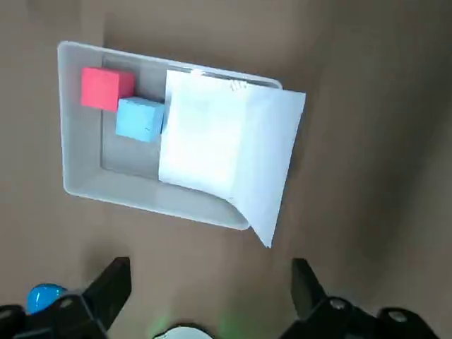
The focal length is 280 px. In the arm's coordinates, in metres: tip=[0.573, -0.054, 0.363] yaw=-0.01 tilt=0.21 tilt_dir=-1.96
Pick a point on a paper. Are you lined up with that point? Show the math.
Paper: at (228, 137)
Spot straight below the gripper: (241, 137)
Error right in the image ≈ -0.024 m
Error up in the image ≈ 0.001 m
Image right, in the arm's axes = (cos(yaw), sin(yaw)) = (cos(-0.01), sin(-0.01)) = (1.000, -0.010)
Image up, in the arm's axes = (-sin(yaw), cos(yaw)) = (0.010, 1.000)
Move = error right × image right + error up × image up = -0.024 × (1.000, -0.010) + 0.001 × (0.010, 1.000) = (-0.024, 0.001) m
Target = tip + move = (0.573, -0.054) + (-0.024, 0.001) = (0.549, -0.053) m
Distance to move = √((-0.024)² + 0.001²) = 0.024 m
Lined up (within 0.02 m)? 0.024 ≥ 0.02, so no
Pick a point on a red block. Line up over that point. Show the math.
Red block: at (104, 85)
Spot straight below the gripper: (241, 137)
Error right in the image ≈ -0.216 m
Error up in the image ≈ 0.095 m
Image right, in the arm's axes = (cos(yaw), sin(yaw)) = (cos(-0.01), sin(-0.01)) = (1.000, -0.010)
Image up, in the arm's axes = (-sin(yaw), cos(yaw)) = (0.010, 1.000)
Move = error right × image right + error up × image up = -0.216 × (1.000, -0.010) + 0.095 × (0.010, 1.000) = (-0.215, 0.097) m
Target = tip + move = (0.573, -0.054) + (-0.215, 0.097) = (0.358, 0.043) m
Distance to move = √((-0.215)² + 0.097²) = 0.236 m
Lined up already (within 0.02 m)? 0.236 ≥ 0.02, so no
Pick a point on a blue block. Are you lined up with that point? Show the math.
Blue block: at (140, 116)
Spot straight below the gripper: (241, 137)
Error right in the image ≈ -0.162 m
Error up in the image ≈ 0.045 m
Image right, in the arm's axes = (cos(yaw), sin(yaw)) = (cos(-0.01), sin(-0.01)) = (1.000, -0.010)
Image up, in the arm's axes = (-sin(yaw), cos(yaw)) = (0.010, 1.000)
Move = error right × image right + error up × image up = -0.162 × (1.000, -0.010) + 0.045 × (0.010, 1.000) = (-0.162, 0.047) m
Target = tip + move = (0.573, -0.054) + (-0.162, 0.047) = (0.411, -0.007) m
Distance to move = √((-0.162)² + 0.047²) = 0.169 m
Lined up (within 0.02 m)? 0.169 ≥ 0.02, so no
